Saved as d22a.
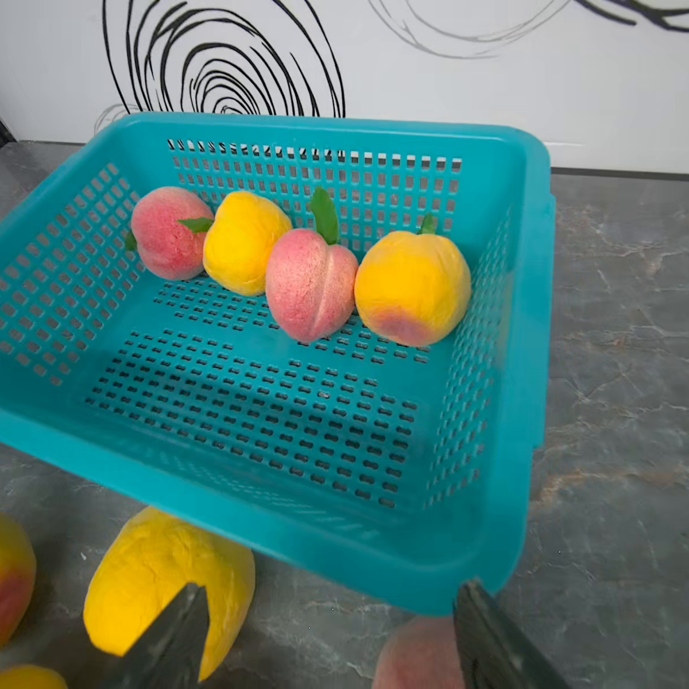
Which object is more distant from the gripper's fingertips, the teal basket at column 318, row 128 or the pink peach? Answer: The teal basket.
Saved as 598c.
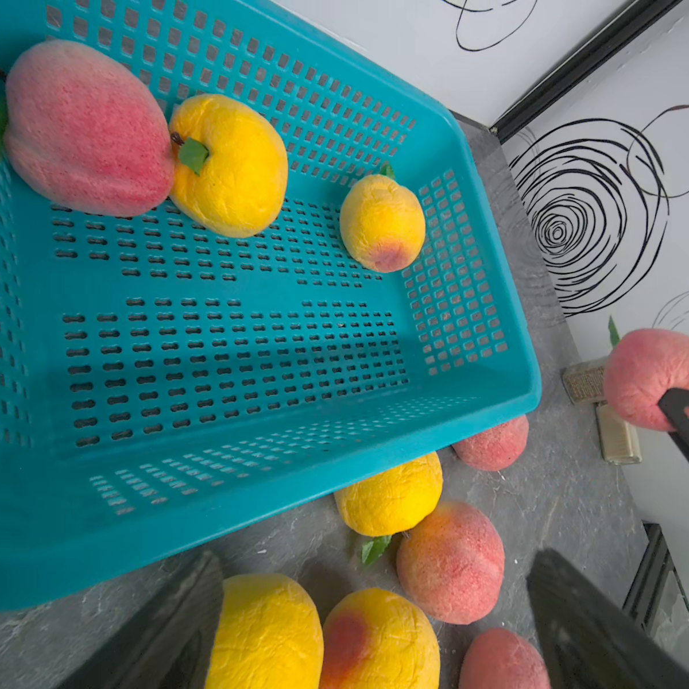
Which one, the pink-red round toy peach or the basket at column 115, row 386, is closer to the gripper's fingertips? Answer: The basket.
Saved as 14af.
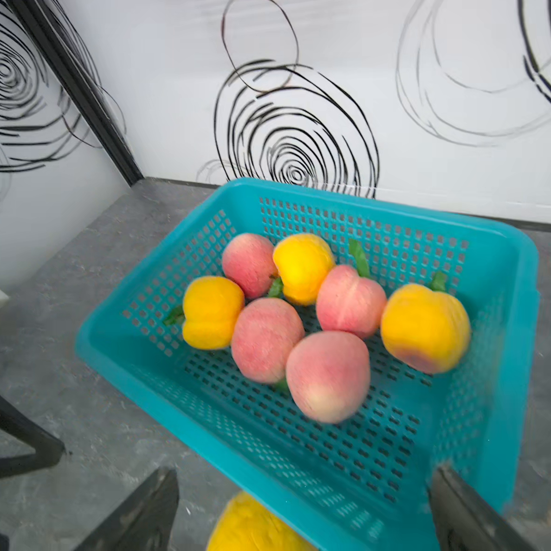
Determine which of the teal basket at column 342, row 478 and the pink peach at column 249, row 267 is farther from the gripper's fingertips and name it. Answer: The pink peach.
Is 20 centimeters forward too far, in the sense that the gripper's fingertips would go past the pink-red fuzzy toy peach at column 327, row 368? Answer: Yes.
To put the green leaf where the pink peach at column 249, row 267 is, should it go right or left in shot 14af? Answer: Left.
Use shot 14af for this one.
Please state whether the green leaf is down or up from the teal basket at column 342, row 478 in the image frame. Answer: Up.
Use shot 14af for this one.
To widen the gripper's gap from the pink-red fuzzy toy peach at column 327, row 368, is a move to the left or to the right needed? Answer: Left.
